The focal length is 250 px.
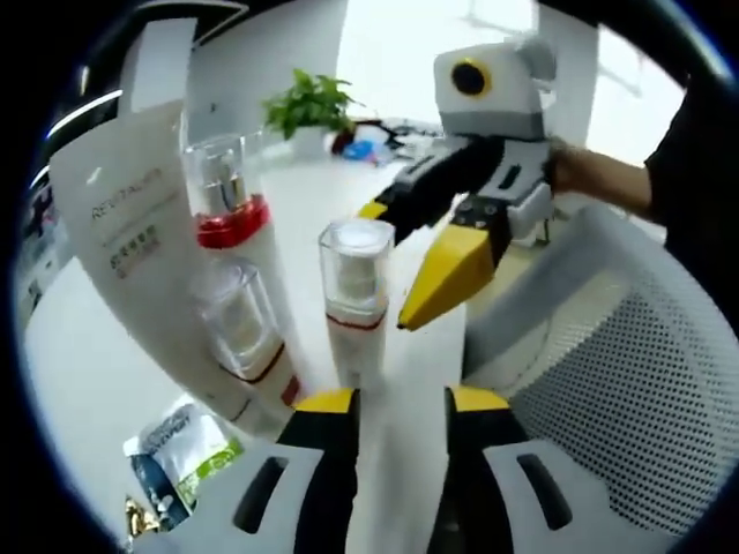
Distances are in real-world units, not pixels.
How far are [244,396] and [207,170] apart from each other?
109 millimetres

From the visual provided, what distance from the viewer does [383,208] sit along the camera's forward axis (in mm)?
128

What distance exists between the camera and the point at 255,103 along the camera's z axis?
1.660 metres

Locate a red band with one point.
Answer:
[356,323]

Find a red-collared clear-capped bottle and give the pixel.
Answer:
[225,196]

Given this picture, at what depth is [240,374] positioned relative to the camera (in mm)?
79

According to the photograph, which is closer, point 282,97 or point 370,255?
point 370,255

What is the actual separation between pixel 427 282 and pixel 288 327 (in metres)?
0.101

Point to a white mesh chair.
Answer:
(629, 369)

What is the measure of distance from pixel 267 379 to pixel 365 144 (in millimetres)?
835

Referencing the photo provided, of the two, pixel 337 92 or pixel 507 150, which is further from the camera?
pixel 337 92

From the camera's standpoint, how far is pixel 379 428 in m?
0.145

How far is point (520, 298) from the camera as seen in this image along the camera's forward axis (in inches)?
7.28

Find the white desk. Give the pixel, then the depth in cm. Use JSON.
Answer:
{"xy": [323, 191], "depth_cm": 49.4}

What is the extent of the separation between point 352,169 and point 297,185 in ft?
0.692

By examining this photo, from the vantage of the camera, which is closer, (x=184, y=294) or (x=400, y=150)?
(x=184, y=294)

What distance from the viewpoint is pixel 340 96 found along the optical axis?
0.682 metres

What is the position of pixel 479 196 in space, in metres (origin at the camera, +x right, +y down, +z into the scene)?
(0.040, -0.041, 0.105)

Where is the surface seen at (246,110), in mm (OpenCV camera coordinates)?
(-1518, -1791, 1704)

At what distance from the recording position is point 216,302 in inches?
2.50

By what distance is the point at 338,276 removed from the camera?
3.70 inches
